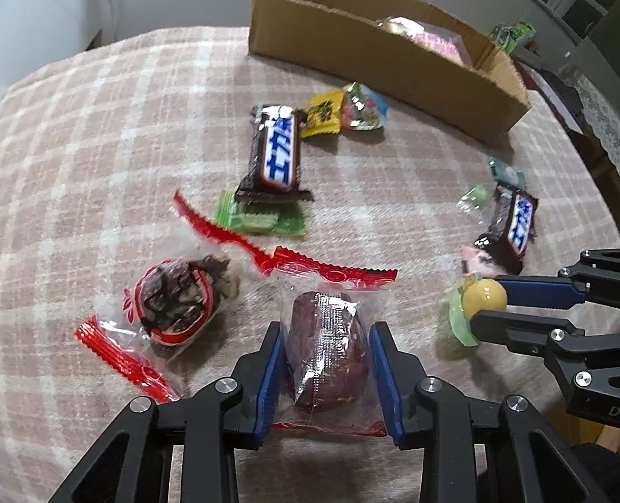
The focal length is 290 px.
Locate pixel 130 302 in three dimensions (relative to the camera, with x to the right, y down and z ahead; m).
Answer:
(-0.073, 0.020, 0.100)

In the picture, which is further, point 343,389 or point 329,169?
point 329,169

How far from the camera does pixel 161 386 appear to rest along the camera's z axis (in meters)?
0.097

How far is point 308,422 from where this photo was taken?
100mm

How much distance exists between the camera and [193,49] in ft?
0.669

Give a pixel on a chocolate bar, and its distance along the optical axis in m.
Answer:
[277,152], 0.152 m

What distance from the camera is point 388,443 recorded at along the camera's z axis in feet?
0.398

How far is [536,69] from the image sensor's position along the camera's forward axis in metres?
0.629

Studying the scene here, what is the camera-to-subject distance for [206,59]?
20.2 cm

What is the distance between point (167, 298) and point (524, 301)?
18.1 cm

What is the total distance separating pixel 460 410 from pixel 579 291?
4.48 inches

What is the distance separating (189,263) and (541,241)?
0.888 feet

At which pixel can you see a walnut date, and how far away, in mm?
(177, 304), 103 mm

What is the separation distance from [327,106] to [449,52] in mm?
161

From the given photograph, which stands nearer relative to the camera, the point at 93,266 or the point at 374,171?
the point at 93,266

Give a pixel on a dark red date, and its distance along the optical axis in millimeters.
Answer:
[327,357], 98 millimeters

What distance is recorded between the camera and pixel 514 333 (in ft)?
0.356

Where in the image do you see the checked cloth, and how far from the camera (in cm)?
[96,152], 15.1 cm

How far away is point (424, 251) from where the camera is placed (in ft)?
0.557

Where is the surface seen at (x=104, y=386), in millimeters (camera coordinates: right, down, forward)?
(-101, 64, 105)

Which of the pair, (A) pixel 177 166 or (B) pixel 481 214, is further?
(B) pixel 481 214

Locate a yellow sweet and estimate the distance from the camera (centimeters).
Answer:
(322, 111), 18.2 centimeters

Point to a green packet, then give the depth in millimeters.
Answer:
(263, 219), 152 millimeters
